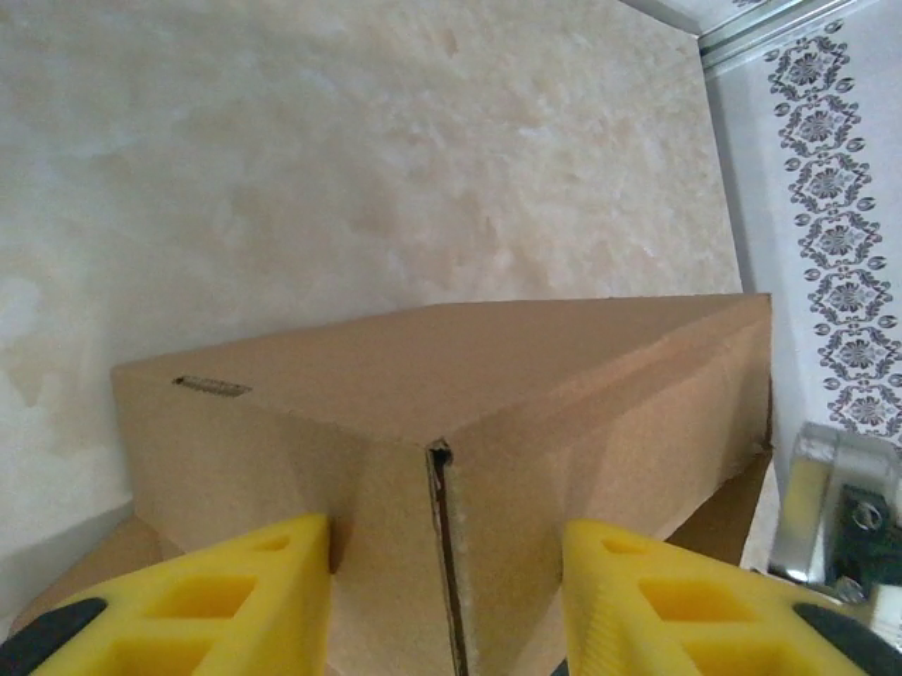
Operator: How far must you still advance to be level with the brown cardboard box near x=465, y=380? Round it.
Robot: ~2 cm
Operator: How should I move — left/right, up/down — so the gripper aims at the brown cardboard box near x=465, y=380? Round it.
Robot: right by 0 cm / up by 2 cm
